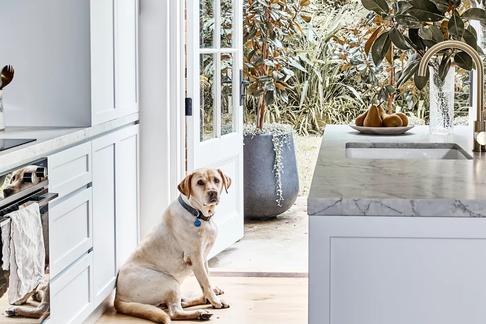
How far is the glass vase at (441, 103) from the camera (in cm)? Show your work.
Edge pixels: (432, 64), (432, 134)
True size ≈ 24.9 cm
Apparent size = 134 - 64 = 70 px
Focal length ≈ 780 px
Distance = focal length · true size / apparent size = 780 · 24.9 / 70 = 277.5 cm
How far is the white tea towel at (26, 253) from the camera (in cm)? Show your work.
Edge pixels: (19, 208), (27, 298)
True size ≈ 27.9 cm
Apparent size = √((27 - 19)² + (298 - 208)²) = 90 px
Distance = focal length · true size / apparent size = 780 · 27.9 / 90 = 241.8 cm
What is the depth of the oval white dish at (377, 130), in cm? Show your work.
Edge pixels: (347, 125), (413, 127)
True size ≈ 24.1 cm
Apparent size = √((413 - 347)² + (127 - 125)²) = 66 px
Distance = focal length · true size / apparent size = 780 · 24.1 / 66 = 284.8 cm
